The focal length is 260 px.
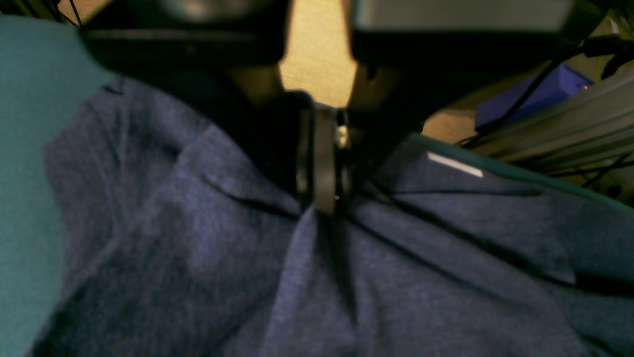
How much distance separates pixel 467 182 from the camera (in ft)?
0.518

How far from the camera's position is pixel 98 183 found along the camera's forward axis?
0.118m

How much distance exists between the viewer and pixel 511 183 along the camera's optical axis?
164 millimetres

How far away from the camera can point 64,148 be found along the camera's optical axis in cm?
11.8

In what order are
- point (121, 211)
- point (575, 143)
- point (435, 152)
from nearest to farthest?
point (121, 211) → point (435, 152) → point (575, 143)

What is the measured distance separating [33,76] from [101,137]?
56 mm

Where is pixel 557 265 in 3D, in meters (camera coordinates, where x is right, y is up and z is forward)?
(0.142, -0.051, 0.157)

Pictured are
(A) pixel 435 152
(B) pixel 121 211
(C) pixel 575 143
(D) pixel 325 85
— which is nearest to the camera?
(B) pixel 121 211

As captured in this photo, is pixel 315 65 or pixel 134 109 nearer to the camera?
pixel 134 109

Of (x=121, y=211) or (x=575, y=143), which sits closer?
(x=121, y=211)

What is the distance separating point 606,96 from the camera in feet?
0.862

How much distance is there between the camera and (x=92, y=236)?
11.7 cm

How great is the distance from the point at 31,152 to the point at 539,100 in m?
0.470

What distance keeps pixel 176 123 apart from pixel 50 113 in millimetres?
64

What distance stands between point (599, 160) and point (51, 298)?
0.473 meters

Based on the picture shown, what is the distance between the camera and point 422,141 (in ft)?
0.551

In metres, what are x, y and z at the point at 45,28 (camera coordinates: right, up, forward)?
(-0.139, 0.077, 0.132)

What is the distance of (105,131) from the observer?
11.9 cm

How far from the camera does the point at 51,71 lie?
13.0 centimetres

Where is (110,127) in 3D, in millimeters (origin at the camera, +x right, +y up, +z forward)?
(-92, 23, 120)

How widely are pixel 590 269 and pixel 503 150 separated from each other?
0.239m

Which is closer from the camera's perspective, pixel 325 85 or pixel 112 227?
pixel 112 227

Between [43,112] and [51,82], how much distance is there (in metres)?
0.016
